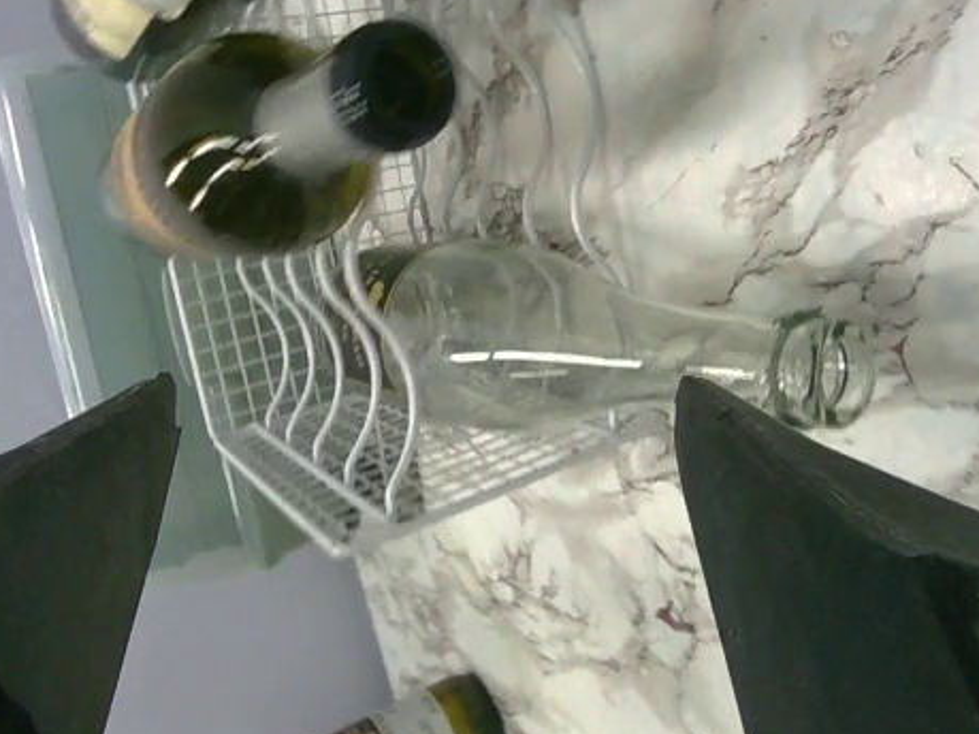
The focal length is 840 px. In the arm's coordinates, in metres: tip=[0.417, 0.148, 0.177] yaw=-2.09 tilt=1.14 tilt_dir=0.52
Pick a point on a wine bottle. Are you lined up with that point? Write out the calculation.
Wine bottle: pixel (250, 150)
Spot straight below the gripper: (977, 246)
Offset right in the picture ≈ -0.119 m
Offset up in the picture ≈ 0.022 m
Picture right, in the arm's axes = (cos(yaw), sin(yaw)) = (cos(-2.09), sin(-2.09)) = (-0.496, -0.868)
Picture up, in the arm's axes = (-sin(yaw), cos(yaw)) = (0.868, -0.496)
Move = offset right * picture right + offset up * picture up = -0.119 * (-0.496, -0.868) + 0.022 * (0.868, -0.496) = (0.078, 0.092) m
New position = tip + move = (0.417, 0.148) + (0.078, 0.092) = (0.495, 0.240) m
Length of the move = sqrt(0.078^2 + 0.092^2) = 0.121 m
Lined up (within 0.02 m)? 0.121 >= 0.02, so no
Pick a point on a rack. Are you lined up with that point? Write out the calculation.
Rack: pixel (293, 423)
Spot straight below the gripper: (977, 246)
Offset right in the picture ≈ -0.228 m
Offset up in the picture ≈ -0.136 m
Picture right, in the arm's axes = (cos(yaw), sin(yaw)) = (cos(-2.09), sin(-2.09)) = (-0.496, -0.868)
Picture up, in the arm's axes = (-sin(yaw), cos(yaw)) = (0.868, -0.496)
Move = offset right * picture right + offset up * picture up = -0.228 * (-0.496, -0.868) + (-0.136) * (0.868, -0.496) = (-0.005, 0.265) m
New position = tip + move = (0.417, 0.148) + (-0.005, 0.265) = (0.412, 0.413) m
Length of the move = sqrt((-0.005)^2 + 0.265^2) = 0.265 m
Lined up (within 0.02 m)? 0.265 >= 0.02, so no
